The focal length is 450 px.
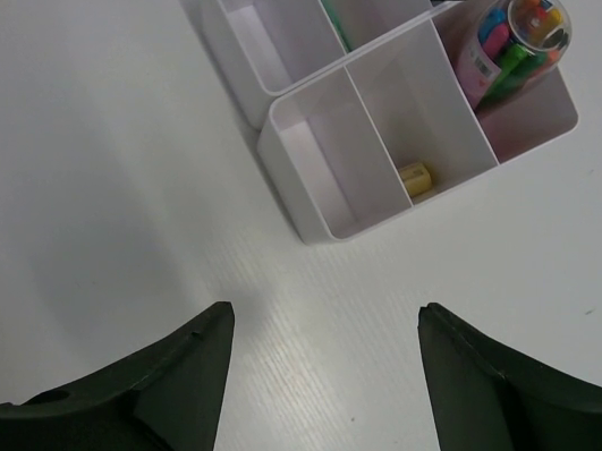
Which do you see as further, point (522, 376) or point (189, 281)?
point (189, 281)

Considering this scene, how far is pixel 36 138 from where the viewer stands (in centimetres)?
30.2

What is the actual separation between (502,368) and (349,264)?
257 millimetres

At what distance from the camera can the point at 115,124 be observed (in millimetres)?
314

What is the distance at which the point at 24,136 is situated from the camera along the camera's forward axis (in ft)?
0.985

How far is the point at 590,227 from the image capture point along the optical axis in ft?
1.313

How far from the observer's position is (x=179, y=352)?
100 millimetres

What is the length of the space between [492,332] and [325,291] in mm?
153

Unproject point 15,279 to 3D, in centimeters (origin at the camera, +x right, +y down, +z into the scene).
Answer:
(-17.9, 3.4, 28.9)

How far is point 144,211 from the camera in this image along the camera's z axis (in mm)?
312

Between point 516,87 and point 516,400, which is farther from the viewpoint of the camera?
point 516,87

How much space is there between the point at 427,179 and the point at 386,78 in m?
0.077

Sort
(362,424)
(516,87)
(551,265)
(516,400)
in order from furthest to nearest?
1. (551,265)
2. (362,424)
3. (516,87)
4. (516,400)

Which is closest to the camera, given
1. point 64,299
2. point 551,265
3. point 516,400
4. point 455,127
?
point 516,400

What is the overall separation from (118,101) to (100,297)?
13.3 centimetres

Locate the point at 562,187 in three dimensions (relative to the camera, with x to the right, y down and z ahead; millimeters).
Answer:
(243, -36, 398)

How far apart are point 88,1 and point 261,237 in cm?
19.8

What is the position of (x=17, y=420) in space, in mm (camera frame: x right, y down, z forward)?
(-30, 21, 49)

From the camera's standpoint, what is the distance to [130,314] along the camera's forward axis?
0.990 feet

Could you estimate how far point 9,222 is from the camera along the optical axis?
29.2cm

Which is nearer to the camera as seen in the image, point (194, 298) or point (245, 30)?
point (194, 298)

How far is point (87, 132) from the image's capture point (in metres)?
0.309

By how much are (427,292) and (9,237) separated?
11.67 inches
